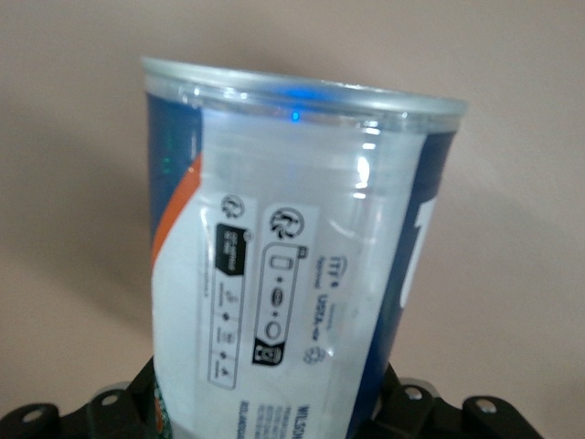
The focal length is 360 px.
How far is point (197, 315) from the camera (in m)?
0.085
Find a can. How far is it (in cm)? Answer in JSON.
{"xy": [295, 185], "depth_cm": 7.6}
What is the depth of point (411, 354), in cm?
26.0
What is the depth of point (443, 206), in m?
0.226
